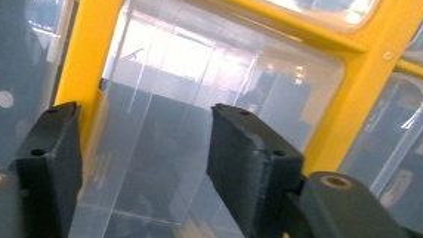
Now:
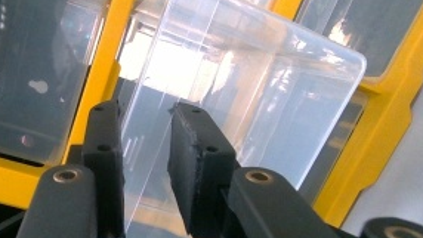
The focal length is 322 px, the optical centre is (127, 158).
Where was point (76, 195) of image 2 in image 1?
on the gripper
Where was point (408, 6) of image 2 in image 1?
out of view
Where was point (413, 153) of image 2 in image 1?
out of view
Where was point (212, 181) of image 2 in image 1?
on the gripper
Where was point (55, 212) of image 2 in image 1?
on the gripper
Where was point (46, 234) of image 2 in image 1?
on the gripper
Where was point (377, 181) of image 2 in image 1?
out of view
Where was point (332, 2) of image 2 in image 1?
out of view
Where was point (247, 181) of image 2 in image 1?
on the gripper
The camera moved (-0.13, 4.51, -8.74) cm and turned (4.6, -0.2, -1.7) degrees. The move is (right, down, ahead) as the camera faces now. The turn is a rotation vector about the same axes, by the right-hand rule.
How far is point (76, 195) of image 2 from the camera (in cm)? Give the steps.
Match in image 1: it moves with the camera, so can't triangulate
Estimated depth ≈ 7.2 cm
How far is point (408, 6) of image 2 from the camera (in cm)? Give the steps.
Match in image 1: out of view, so can't triangulate
Estimated depth ≈ 20.3 cm
